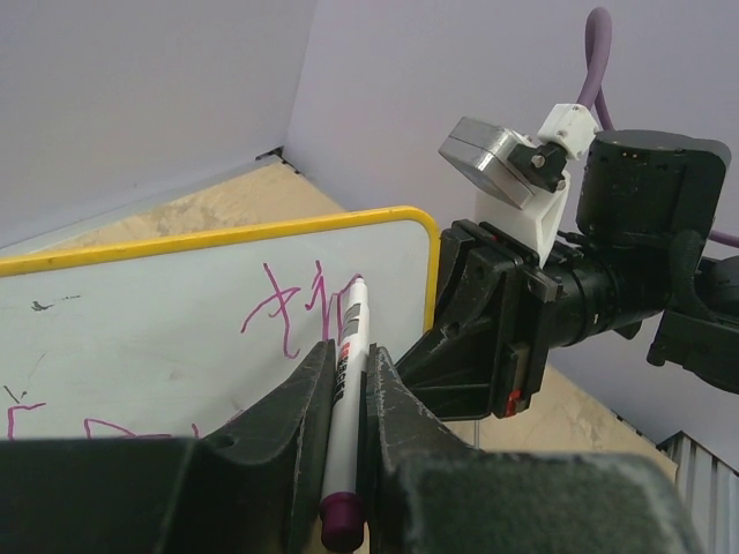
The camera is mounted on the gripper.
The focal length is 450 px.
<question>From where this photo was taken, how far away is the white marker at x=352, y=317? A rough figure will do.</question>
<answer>0.17 m.</answer>
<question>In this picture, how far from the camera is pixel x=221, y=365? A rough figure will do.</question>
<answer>0.19 m.</answer>
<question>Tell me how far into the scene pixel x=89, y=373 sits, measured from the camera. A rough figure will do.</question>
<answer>0.17 m.</answer>
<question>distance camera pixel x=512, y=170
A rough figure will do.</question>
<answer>0.21 m.</answer>
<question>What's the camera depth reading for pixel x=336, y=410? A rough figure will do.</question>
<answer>0.11 m.</answer>
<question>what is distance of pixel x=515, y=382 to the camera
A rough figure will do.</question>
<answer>0.24 m.</answer>
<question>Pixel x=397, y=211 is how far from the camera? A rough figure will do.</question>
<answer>0.21 m.</answer>
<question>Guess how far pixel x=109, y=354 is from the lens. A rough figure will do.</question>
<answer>0.17 m.</answer>
